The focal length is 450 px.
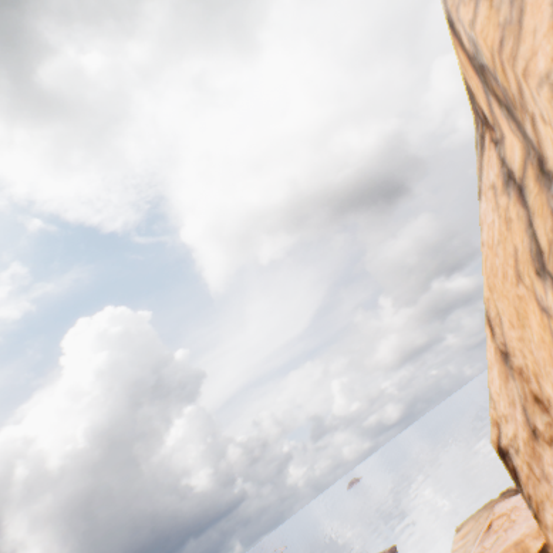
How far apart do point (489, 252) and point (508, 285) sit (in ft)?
3.01

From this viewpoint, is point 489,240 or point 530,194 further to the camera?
point 489,240

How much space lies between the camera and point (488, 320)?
6.81 metres

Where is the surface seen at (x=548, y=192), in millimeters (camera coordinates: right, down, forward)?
(2051, -679, 3502)

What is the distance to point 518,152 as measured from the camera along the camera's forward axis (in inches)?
166

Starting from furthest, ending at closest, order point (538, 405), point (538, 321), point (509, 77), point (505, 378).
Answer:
point (505, 378), point (538, 405), point (538, 321), point (509, 77)

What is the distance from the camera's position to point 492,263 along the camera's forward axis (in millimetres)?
5880

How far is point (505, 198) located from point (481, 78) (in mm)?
1269

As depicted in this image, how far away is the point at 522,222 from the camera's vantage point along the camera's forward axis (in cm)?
430

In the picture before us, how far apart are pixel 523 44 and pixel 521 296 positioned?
265cm

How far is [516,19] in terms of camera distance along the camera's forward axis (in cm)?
301

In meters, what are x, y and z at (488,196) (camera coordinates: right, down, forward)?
(2.66, -1.07, 5.78)

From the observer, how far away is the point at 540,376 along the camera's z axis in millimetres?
5159

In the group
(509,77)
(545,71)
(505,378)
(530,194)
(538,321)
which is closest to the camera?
(545,71)

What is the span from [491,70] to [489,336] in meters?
4.15

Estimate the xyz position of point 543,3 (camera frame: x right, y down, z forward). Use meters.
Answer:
(1.63, -1.68, 2.65)

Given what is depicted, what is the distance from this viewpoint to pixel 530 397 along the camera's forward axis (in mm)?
5845

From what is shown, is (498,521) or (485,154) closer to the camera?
(485,154)

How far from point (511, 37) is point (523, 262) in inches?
81.9

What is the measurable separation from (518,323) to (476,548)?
9.21 m

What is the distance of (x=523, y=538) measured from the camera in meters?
10.6

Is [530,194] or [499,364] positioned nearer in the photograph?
[530,194]

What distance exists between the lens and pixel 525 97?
10.6 ft
